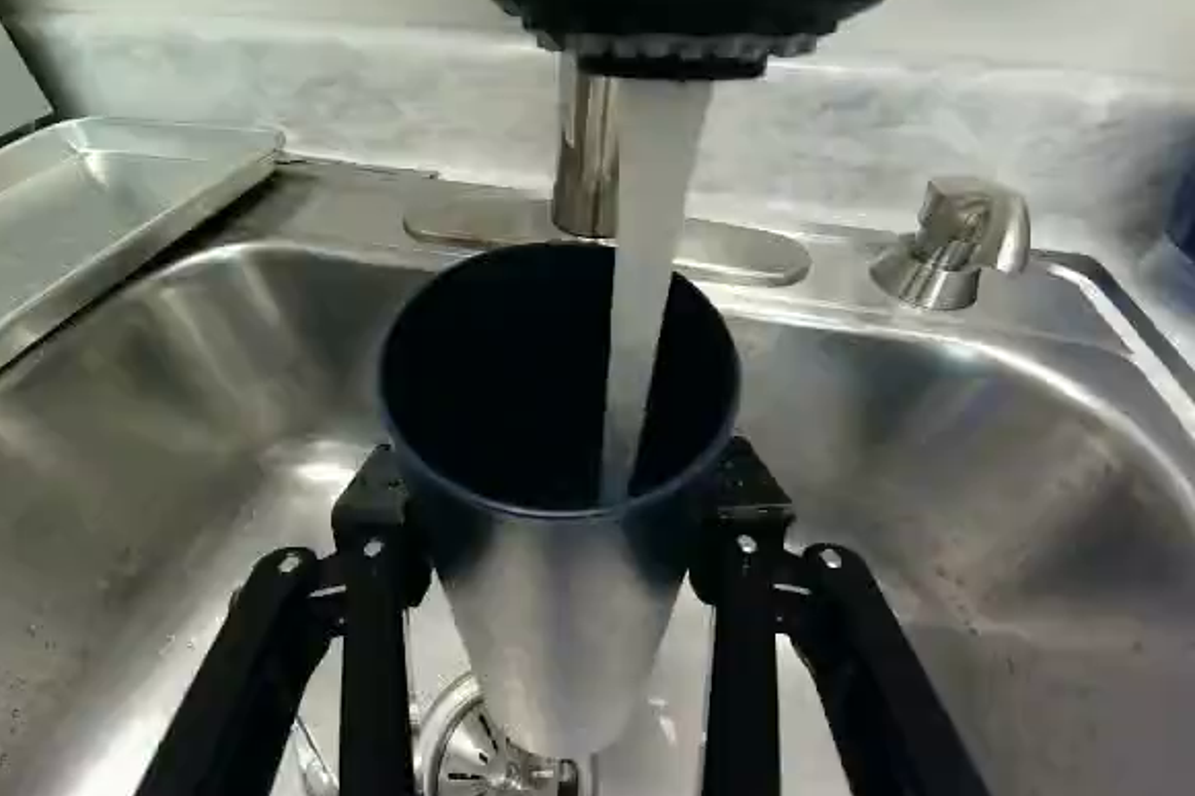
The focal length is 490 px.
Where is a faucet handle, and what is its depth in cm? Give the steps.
Location: (953, 241)
Opposite edges: (917, 308), (1004, 188)
Apparent size = √((1004 - 917)² + (308 - 188)²) = 148 px
Real size ≈ 7.2 cm
Distance = focal length × real size / apparent size = 490 × 7.2 / 148 = 23.8 cm
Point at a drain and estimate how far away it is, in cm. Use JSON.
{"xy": [478, 755], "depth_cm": 30.6}
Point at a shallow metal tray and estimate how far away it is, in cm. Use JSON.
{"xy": [54, 237], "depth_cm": 32.7}
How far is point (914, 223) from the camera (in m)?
0.334
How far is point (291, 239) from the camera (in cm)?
32.2
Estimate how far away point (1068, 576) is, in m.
0.257
